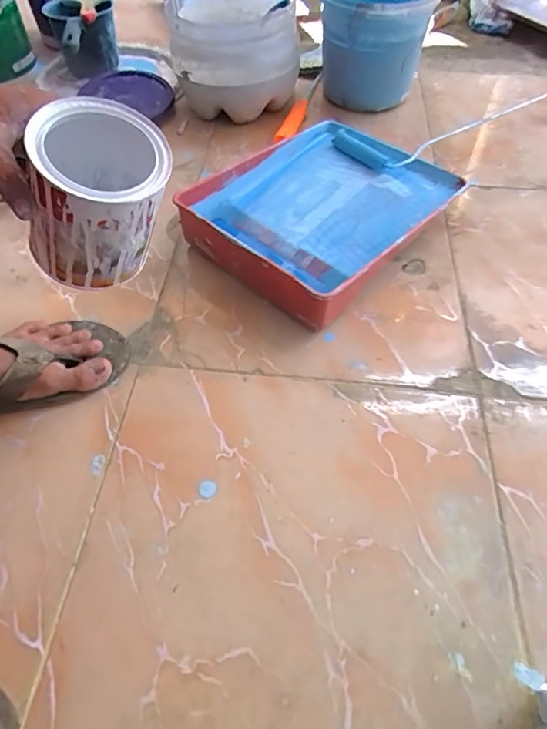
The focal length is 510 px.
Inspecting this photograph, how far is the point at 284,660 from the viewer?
0.459 meters

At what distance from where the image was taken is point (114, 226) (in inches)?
14.98

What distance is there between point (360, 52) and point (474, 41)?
1.487 feet

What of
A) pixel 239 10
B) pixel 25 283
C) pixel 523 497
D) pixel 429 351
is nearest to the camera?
pixel 523 497

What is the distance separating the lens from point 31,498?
53.3 centimetres

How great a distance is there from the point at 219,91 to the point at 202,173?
5.56 inches

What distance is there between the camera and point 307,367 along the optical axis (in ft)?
2.041

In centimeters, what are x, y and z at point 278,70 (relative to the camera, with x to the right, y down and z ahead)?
(0.9, -51.9, 85.4)

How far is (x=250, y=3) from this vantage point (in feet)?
3.080

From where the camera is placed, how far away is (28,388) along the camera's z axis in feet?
1.821

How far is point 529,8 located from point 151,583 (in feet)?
4.897

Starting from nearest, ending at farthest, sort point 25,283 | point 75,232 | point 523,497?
point 75,232 → point 523,497 → point 25,283

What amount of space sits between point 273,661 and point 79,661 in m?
0.164

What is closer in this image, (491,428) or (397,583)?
(397,583)

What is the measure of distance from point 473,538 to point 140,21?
1.370 m

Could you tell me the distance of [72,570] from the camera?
1.623 ft

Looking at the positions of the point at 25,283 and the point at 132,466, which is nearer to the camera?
the point at 132,466

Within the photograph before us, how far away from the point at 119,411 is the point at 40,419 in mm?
89

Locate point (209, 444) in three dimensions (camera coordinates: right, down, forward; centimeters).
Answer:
(-7.0, 8.5, 56.5)

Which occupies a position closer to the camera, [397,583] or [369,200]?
[397,583]

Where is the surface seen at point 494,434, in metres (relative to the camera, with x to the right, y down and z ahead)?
(0.245, 0.075, 0.580)

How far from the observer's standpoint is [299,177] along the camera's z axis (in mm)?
798

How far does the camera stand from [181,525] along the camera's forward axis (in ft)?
1.700
